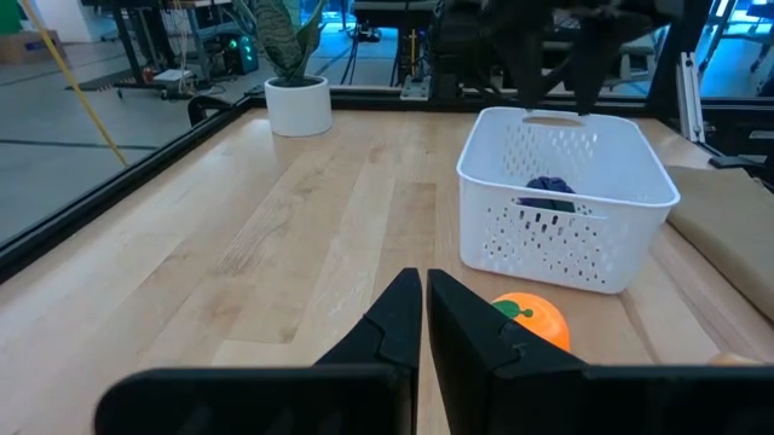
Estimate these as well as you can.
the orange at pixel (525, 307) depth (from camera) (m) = 0.231
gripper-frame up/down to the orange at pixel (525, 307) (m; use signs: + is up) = -0.072
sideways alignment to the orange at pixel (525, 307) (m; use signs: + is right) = 0.070
